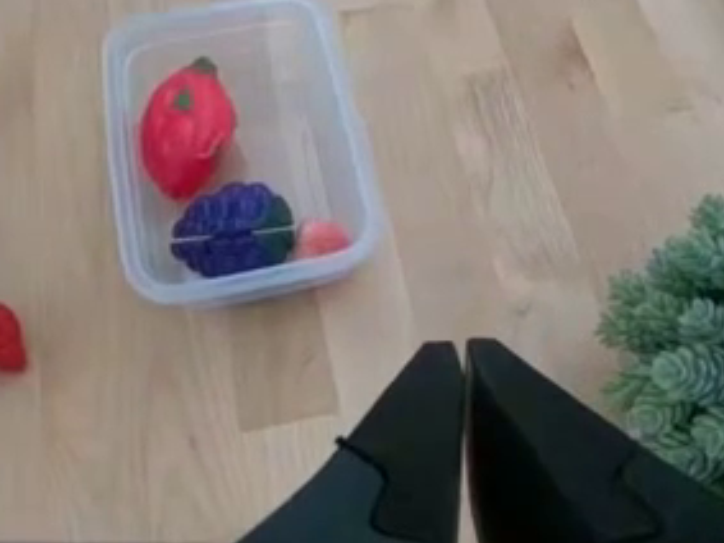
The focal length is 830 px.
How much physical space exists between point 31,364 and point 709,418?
310 mm

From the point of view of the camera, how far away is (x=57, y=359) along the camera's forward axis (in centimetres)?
41.4

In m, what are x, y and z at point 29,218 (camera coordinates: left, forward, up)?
(0.179, 0.448, 0.029)

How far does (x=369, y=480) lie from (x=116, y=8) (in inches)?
19.88

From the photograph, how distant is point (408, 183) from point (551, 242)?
0.084 metres

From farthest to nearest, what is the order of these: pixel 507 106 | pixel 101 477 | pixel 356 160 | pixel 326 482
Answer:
pixel 507 106 > pixel 356 160 > pixel 101 477 > pixel 326 482

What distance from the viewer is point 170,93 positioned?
0.428 metres

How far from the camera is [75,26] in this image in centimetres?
50.6

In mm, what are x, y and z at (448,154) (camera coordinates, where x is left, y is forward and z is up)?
(-49, 465, 66)

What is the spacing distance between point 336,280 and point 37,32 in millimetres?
251

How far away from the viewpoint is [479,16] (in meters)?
0.509

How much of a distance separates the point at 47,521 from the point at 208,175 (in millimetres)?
184

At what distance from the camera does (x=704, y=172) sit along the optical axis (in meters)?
0.459

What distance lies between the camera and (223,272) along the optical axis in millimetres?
411

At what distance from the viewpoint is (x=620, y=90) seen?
1.587ft

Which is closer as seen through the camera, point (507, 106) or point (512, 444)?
point (512, 444)

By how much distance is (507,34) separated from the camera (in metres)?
0.503

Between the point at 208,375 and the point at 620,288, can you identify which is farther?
the point at 208,375

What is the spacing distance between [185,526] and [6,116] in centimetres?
25.9

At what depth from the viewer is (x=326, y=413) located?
1.319 ft

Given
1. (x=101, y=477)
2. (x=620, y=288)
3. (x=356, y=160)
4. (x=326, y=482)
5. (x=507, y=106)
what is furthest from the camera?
(x=507, y=106)

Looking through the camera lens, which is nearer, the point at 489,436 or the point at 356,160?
the point at 489,436

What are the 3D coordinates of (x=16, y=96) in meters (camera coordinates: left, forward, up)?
(0.203, 0.484, 0.103)
